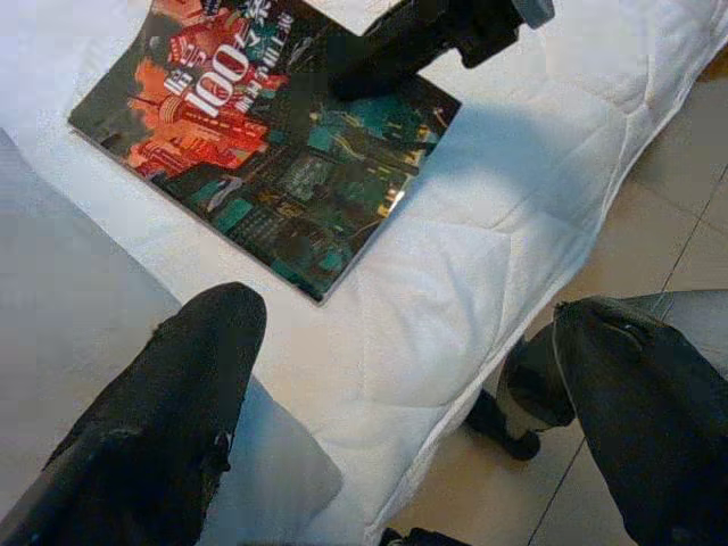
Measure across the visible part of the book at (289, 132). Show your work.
True span ≈ 19.4 cm
Opposite edges: (141, 28), (395, 207)
Apparent span = √((395 - 141)² + (207 - 28)²) = 311 px
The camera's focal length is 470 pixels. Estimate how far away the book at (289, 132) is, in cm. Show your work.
Distance = focal length · true span / apparent span = 470 · 19.4 / 311 = 29.3 cm
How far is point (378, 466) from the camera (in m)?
0.254
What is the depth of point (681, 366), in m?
0.070
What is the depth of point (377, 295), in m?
0.270
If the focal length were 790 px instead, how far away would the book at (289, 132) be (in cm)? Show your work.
Distance = focal length · true span / apparent span = 790 · 19.4 / 311 = 49.3 cm
